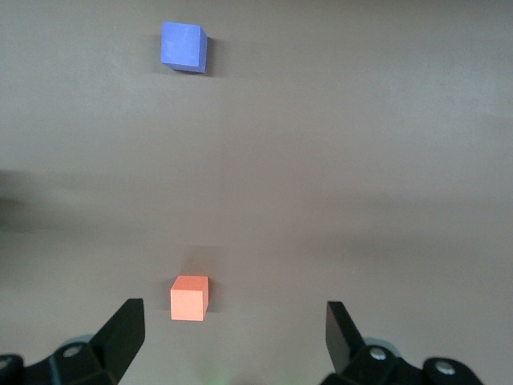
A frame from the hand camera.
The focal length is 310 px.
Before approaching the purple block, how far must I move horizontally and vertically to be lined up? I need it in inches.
left 4.0; up 9.8
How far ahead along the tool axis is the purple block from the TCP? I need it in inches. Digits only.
13.8
